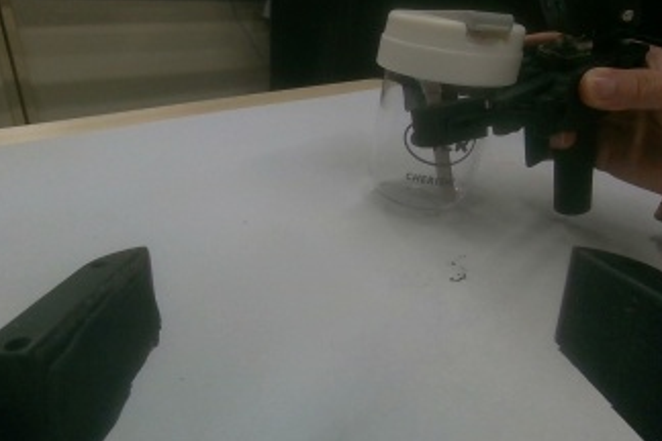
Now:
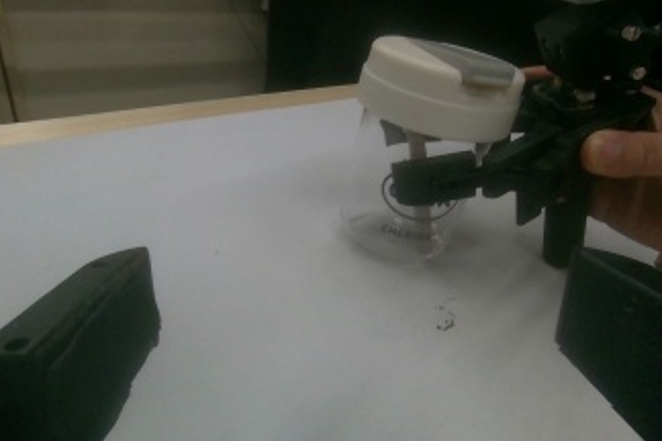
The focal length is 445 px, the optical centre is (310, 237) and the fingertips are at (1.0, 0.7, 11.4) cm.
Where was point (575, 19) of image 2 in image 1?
out of view
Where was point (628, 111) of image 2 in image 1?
[622, 53]
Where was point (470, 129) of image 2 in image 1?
[478, 74]
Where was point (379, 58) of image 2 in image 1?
[395, 22]
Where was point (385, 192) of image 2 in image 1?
[407, 143]
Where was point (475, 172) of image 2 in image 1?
[485, 112]
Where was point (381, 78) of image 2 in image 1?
[397, 39]
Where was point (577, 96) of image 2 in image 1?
[576, 46]
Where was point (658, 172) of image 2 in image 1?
[653, 104]
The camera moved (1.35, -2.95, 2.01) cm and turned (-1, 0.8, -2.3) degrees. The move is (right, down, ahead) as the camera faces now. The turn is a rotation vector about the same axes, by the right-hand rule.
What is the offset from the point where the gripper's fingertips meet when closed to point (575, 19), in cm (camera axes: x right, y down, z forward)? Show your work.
Same point in image 1: out of view, so can't triangulate
Estimated depth ~ 20.4 cm
Right of the camera ~ 12.3 cm
Down from the camera ~ -10.1 cm
Offset = (right, down, depth) - fingertips = (12.3, -10.1, 20.4) - (1.0, 0.7, 11.4) = (11.3, -10.8, 9.0) cm
Is that point where the fingertips would close? no
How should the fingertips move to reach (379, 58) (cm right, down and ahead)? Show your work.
Same point in image 1: (395, 22)
Lens distortion: small
With the camera's turn undone = (395, 22) rotated by (1, -0.8, 2.3) degrees = (398, 16)
Shift in y = 16 - 58 = -42 px
Pixels from centre = 16 - 237 = -221 px
Depth = (focal length * move down - pixels from centre * move ahead) / shift = (445 * (-2.95) - (-221) * 2.01) / (-42) = (-1312.75 - (-444.21)) / (-42) = -868.54 / (-42) = 20.7 cm
Right of the camera = (x - centre x) * depth / focal length = (379 - 310) * 20.7 / 445 = 3.2 cm
Down from the camera = (y - centre y) * depth / focal length = (58 - 237) * 20.7 / 445 = -8.3 cm
Offset = (right, down, depth) - fingertips = (3.2, -8.3, 20.7) - (1.0, 0.7, 11.4) = (2.2, -9.0, 9.3) cm
Is that point where the fingertips would close? no
